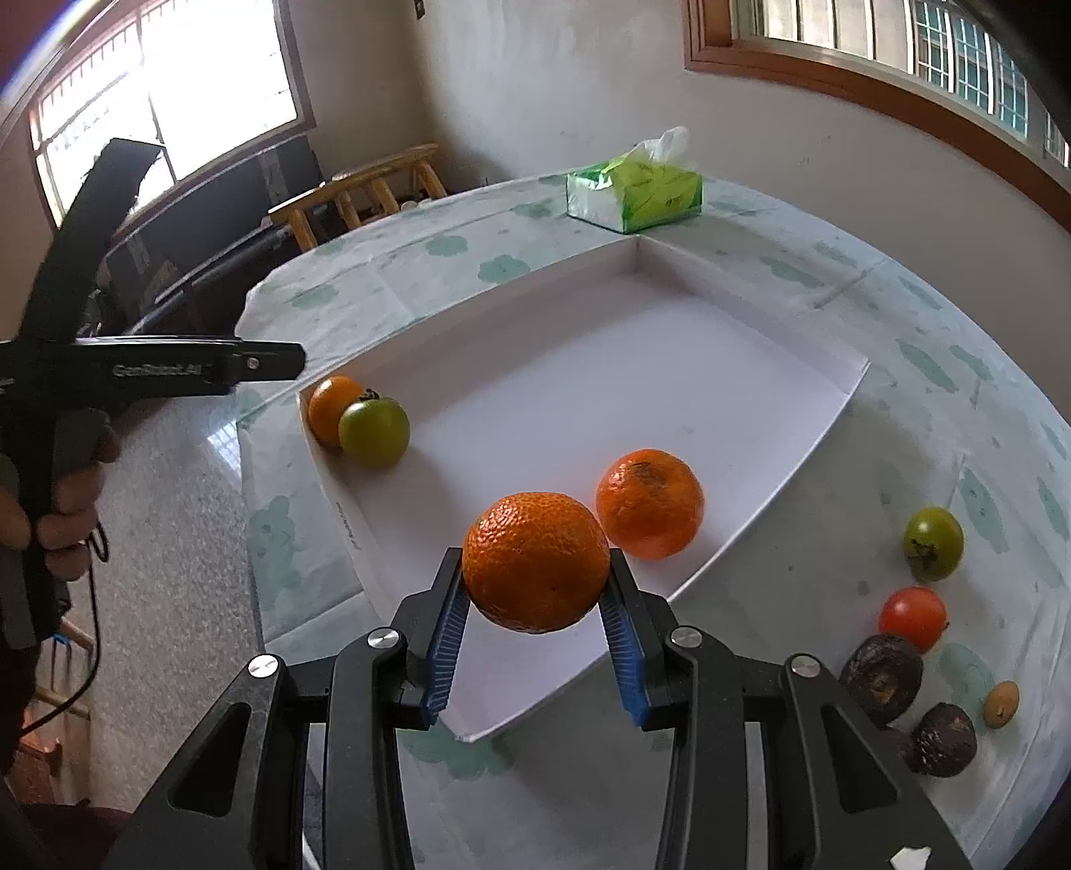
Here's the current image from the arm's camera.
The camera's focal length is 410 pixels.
To push the orange at x=537, y=551 toward the green tomato at x=373, y=427, should I put my hand on the left or right side of the orange at x=537, y=551, as seen from the camera?
1: right
2: left

1

Which direction, right or left, would you tug the green tomato at x=373, y=427 to get it nearer the middle of the image?
1: left
2: right

2

Does the green tomato at x=373, y=427 miss out on being the less distant of it and the orange at x=537, y=551 from the lens?
1: no
2: yes

2

